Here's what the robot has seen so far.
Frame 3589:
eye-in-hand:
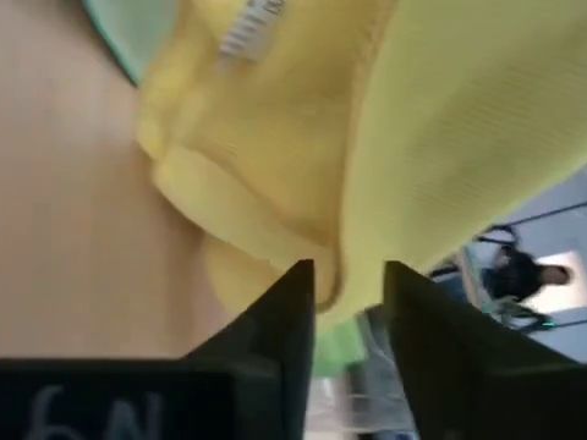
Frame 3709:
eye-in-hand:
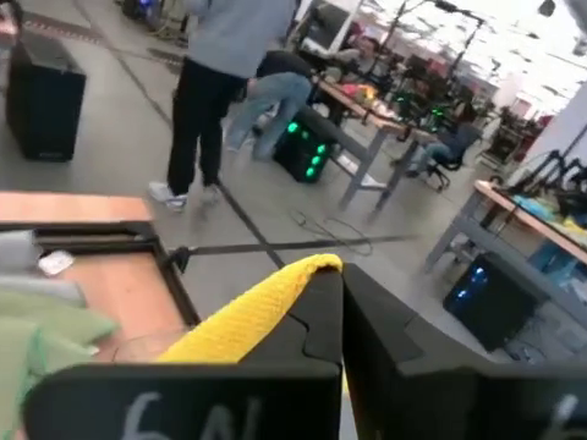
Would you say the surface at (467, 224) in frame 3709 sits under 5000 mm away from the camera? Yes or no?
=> Yes
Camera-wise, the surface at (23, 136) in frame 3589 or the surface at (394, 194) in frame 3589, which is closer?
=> The surface at (394, 194) in frame 3589
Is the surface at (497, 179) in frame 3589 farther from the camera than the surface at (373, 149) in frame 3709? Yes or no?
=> No
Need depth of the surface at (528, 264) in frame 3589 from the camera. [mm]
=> 3021 mm
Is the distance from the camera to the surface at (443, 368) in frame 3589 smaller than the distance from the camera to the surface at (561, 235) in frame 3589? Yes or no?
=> Yes
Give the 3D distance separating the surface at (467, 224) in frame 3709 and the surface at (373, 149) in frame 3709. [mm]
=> 1025 mm
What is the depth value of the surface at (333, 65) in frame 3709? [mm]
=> 3928 mm
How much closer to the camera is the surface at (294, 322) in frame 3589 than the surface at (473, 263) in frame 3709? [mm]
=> 2695 mm
